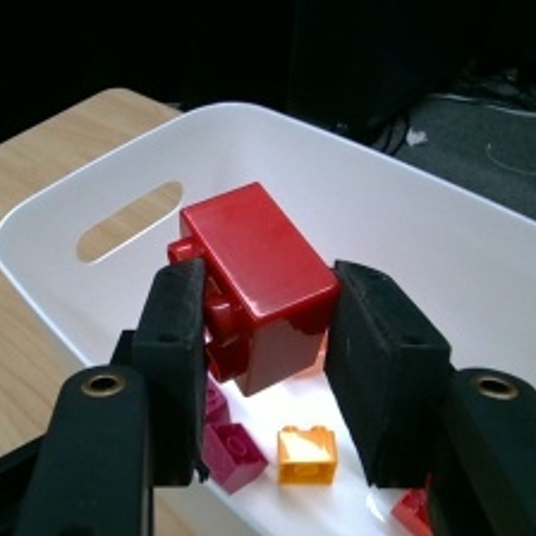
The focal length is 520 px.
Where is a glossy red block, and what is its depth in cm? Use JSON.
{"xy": [271, 283], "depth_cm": 9.8}
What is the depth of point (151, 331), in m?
0.077
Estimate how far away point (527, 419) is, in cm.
6.3
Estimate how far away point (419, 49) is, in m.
1.587
